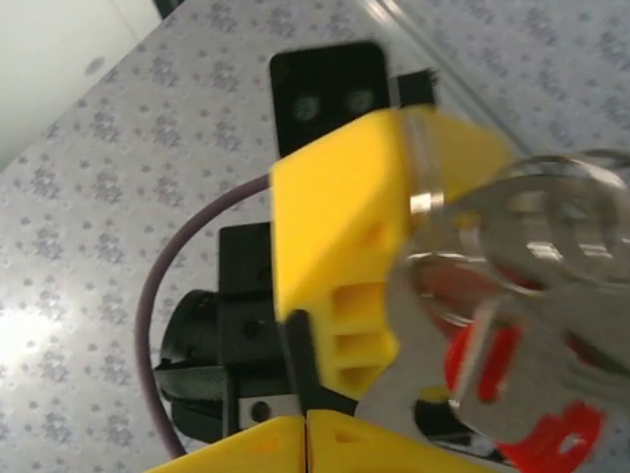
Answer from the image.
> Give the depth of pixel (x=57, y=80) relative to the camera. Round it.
Roughly 273 cm.
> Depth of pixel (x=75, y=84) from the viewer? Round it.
It's about 288 cm away.
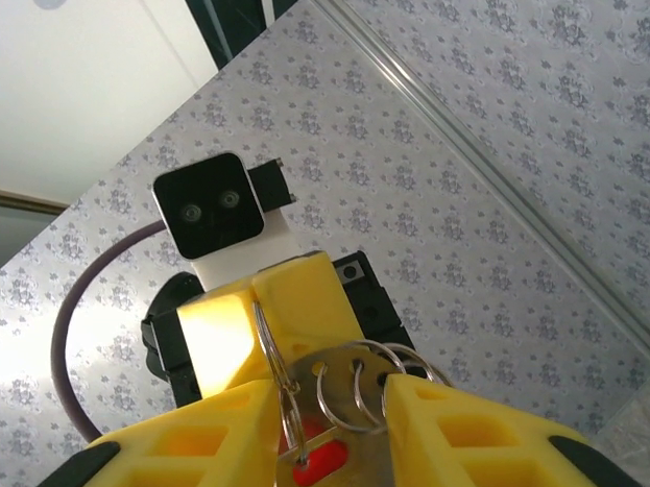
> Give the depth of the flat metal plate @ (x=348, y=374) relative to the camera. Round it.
Roughly 11 cm.
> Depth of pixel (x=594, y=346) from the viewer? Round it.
It's about 76 cm away.
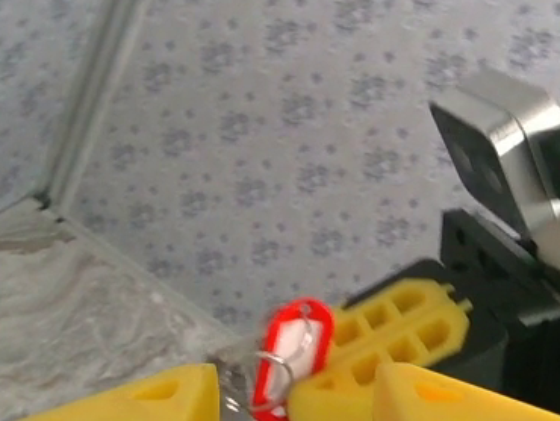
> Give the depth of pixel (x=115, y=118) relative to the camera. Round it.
Roughly 78 cm.
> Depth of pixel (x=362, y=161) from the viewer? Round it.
It's about 70 cm away.
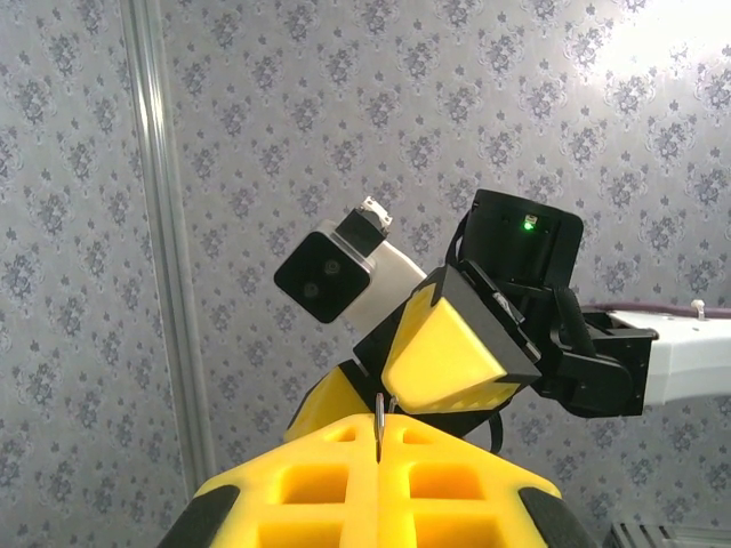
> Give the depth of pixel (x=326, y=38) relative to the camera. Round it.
Roughly 65 cm.
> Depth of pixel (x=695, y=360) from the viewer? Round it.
It's about 30 cm away.
